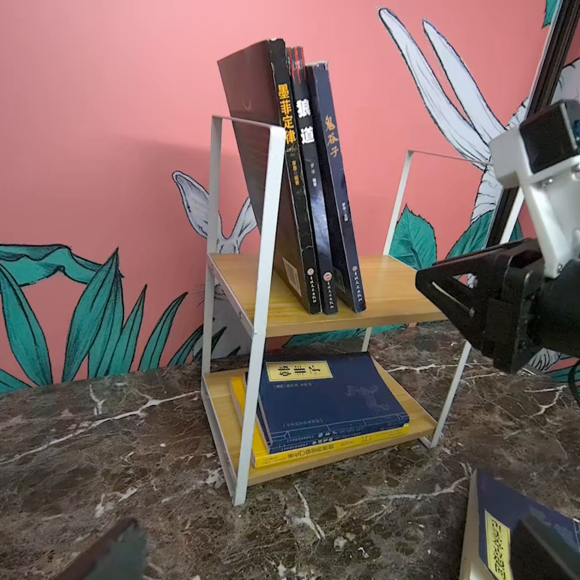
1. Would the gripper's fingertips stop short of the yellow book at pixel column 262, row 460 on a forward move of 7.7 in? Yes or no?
yes
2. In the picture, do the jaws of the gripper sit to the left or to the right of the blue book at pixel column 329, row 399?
left
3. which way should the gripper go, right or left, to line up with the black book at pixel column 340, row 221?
right
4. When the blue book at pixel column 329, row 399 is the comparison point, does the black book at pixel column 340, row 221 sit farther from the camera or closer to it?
closer
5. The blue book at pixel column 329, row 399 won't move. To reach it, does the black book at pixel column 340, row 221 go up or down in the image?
down
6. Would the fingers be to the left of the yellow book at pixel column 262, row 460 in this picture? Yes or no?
no
